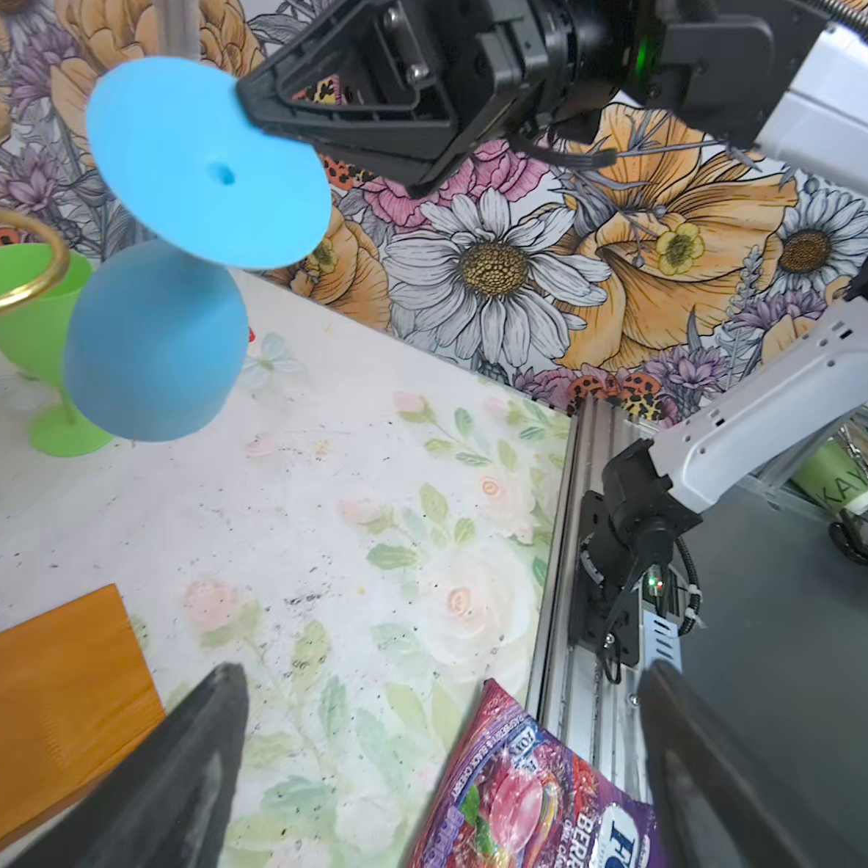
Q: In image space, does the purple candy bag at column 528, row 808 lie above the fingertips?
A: No.
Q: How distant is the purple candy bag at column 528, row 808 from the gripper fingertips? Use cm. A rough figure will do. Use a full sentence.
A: From the fingertips, the distance to the purple candy bag at column 528, row 808 comes to 34 cm.
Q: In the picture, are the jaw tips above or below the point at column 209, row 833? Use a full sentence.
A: In the picture, the jaw tips are above the point at column 209, row 833.
